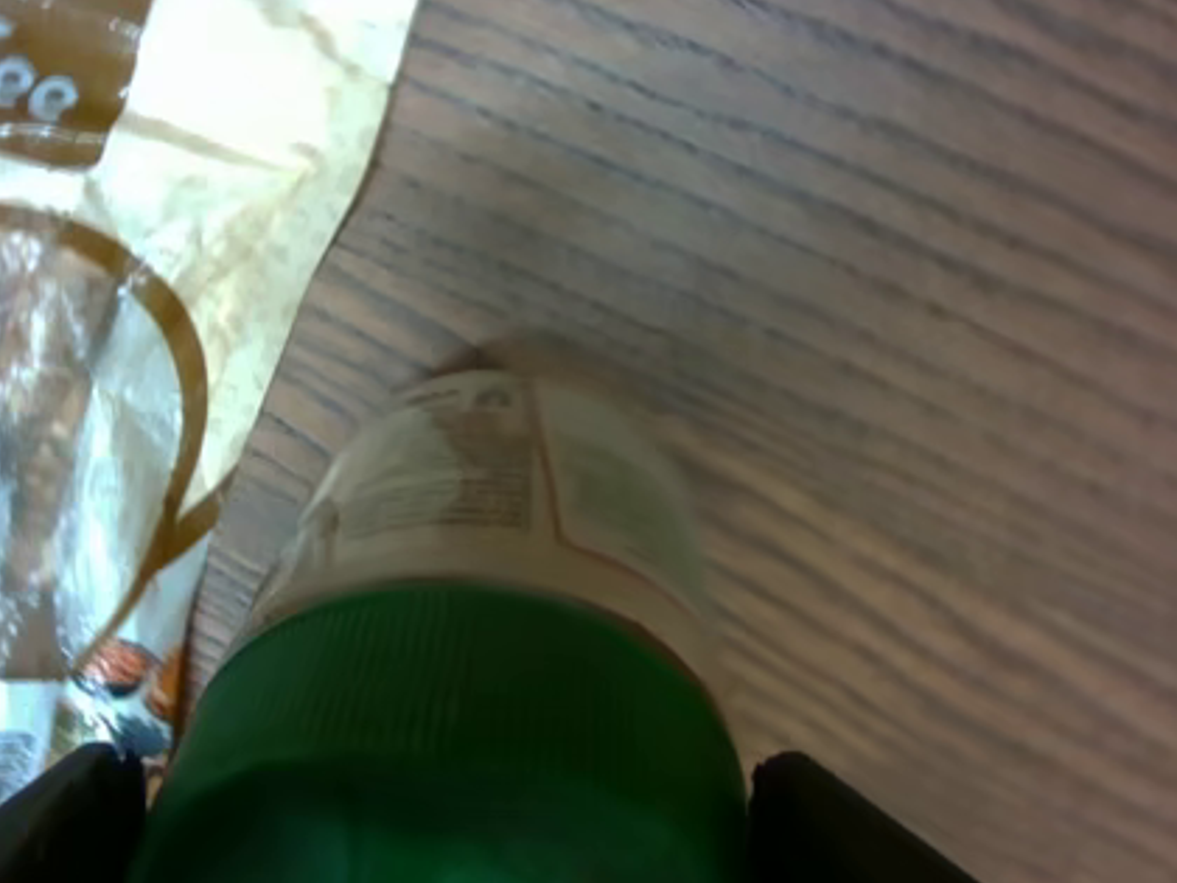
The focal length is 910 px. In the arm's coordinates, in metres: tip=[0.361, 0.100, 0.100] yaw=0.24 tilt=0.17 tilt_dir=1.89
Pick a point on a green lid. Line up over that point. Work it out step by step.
Green lid: at (455, 794)
Where the gripper would land: (477, 495)
Gap right in the image ≈ -0.001 m
Gap up in the image ≈ 0.017 m (measured parallel to the ground, though from here the point appears below the landing spot)
Image right, in the arm's axes = (cos(yaw), sin(yaw)) = (cos(0.24), sin(0.24)) = (0.971, 0.238)
Image up, in the arm's axes = (-sin(yaw), cos(yaw)) = (-0.238, 0.971)
Move = gap right × image right + gap up × image up = -0.001 × (0.971, 0.238) + 0.017 × (-0.238, 0.971) = (-0.005, 0.016) m
New position = tip + move = (0.361, 0.100) + (-0.005, 0.016) = (0.356, 0.116) m
Length of the move = √((-0.005)² + 0.016²) = 0.017 m
Lined up to begin with (within 0.02 m)? 0.017 < 0.02, so yes
